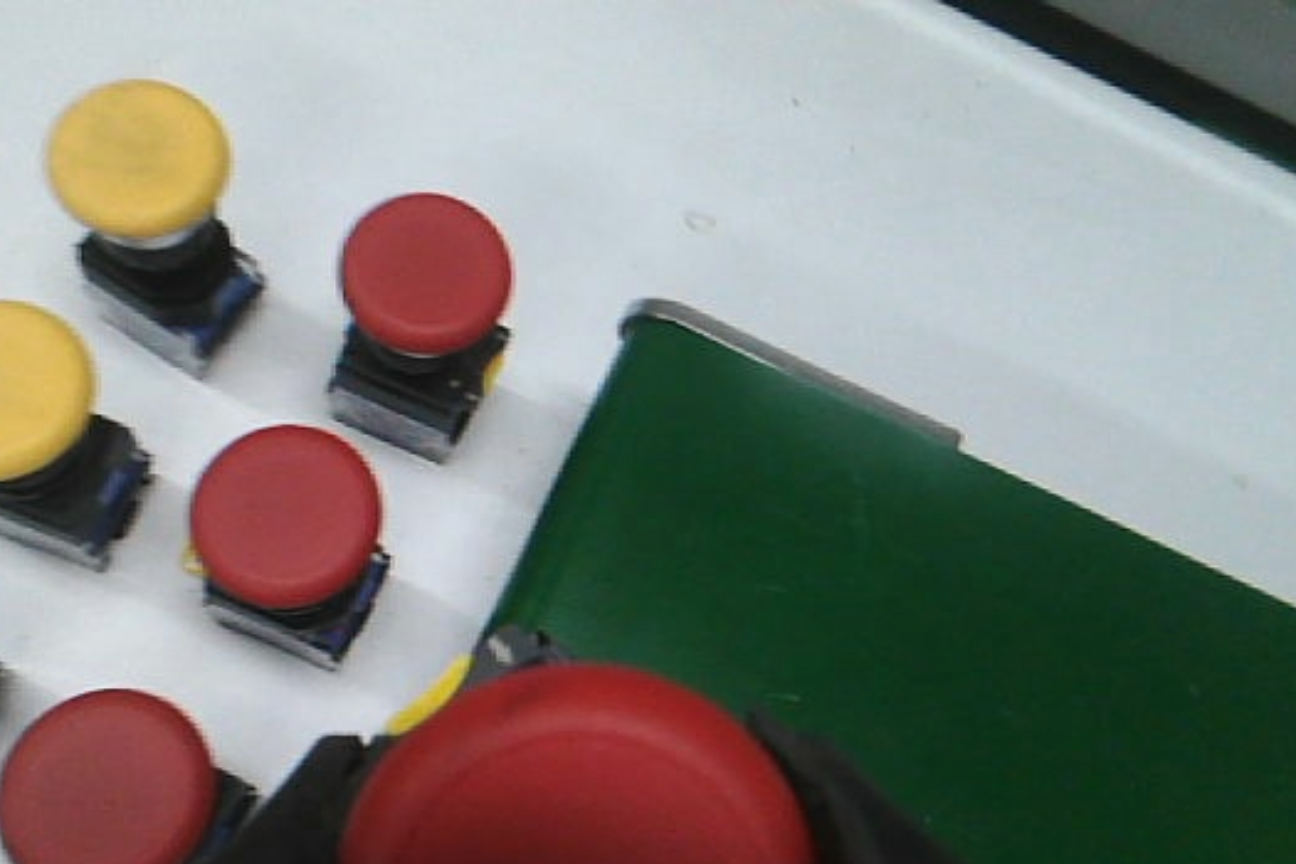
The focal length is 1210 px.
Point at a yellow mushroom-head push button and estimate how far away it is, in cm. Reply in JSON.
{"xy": [139, 149], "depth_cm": 26.0}
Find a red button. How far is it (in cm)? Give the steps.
Pixel: (428, 272)
Edge pixels: (341, 274), (509, 274)
Size in the image = 509 - 341 = 168 px
Physical size ≈ 3.6 cm
Distance from the camera = focal length · physical size / size in the image = 1210 · 3.6 / 168 = 25.9 cm
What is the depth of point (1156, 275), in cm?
38.4
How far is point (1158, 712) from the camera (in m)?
0.265
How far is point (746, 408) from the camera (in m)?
0.270
